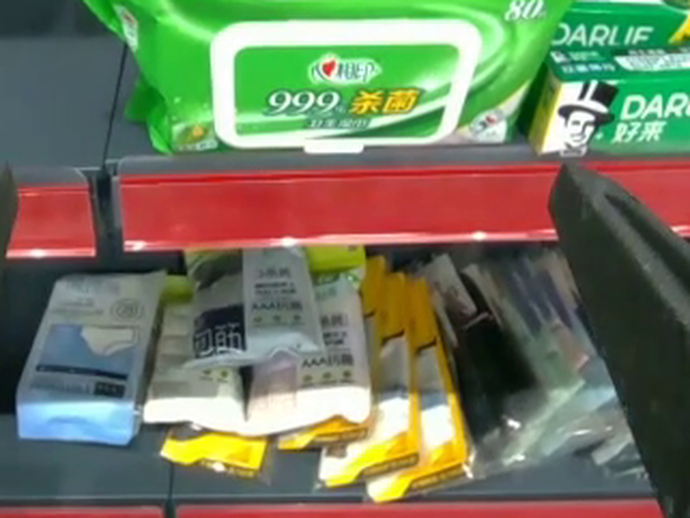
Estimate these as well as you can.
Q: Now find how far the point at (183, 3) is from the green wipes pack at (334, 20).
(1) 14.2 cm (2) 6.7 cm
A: 2
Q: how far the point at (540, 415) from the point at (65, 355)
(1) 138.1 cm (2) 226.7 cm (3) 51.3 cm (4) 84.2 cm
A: 3
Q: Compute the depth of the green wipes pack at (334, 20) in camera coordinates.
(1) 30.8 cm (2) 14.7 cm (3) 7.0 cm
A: 1
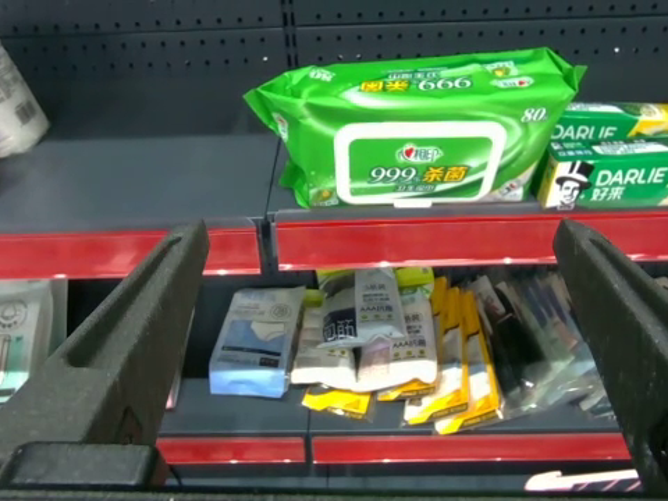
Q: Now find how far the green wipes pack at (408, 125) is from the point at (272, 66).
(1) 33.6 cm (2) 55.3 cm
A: 1
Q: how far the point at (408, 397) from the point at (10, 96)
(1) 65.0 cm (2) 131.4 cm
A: 1
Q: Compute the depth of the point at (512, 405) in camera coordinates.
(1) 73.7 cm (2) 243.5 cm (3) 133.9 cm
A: 1
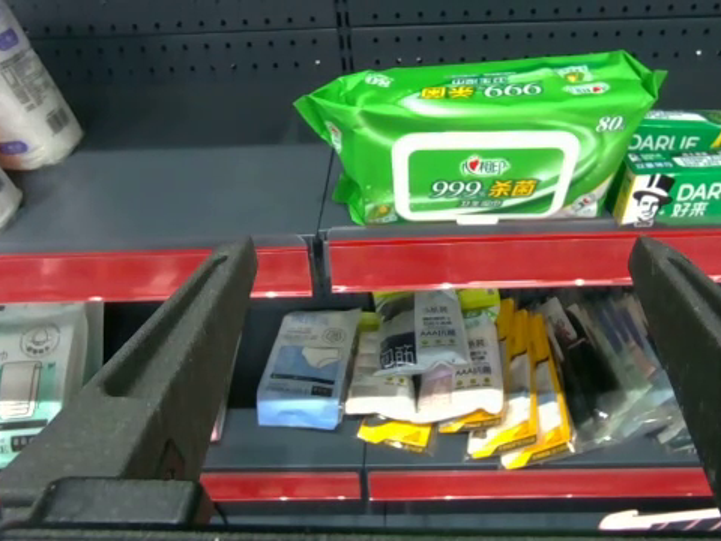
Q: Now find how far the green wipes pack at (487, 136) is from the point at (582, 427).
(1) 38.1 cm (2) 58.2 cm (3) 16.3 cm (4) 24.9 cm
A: 2
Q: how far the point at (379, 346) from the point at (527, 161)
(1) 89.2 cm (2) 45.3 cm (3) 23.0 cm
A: 2
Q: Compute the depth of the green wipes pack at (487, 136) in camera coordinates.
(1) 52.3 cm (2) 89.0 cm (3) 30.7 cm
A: 3
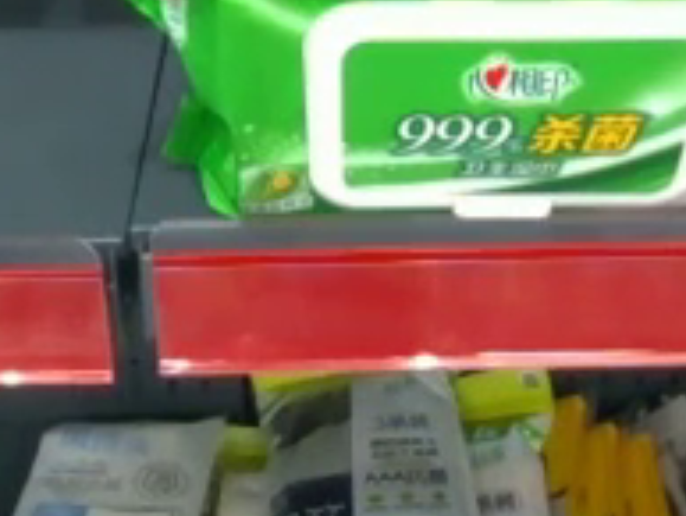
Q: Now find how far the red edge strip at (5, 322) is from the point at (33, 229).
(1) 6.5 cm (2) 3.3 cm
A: 2
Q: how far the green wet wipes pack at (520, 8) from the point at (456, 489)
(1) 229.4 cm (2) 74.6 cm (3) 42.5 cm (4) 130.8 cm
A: 3
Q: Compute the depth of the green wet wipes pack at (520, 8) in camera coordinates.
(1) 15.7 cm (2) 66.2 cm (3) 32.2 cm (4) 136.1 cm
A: 3
